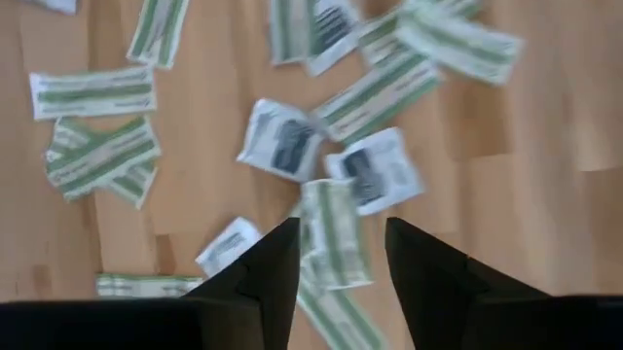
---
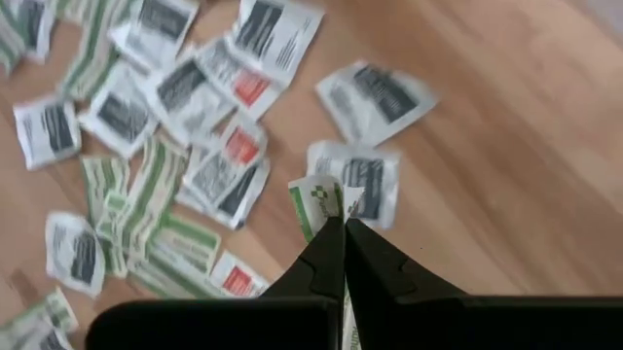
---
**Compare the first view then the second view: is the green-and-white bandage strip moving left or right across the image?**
left

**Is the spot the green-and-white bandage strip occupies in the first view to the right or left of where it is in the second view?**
right

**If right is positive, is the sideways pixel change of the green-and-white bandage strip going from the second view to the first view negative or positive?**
positive

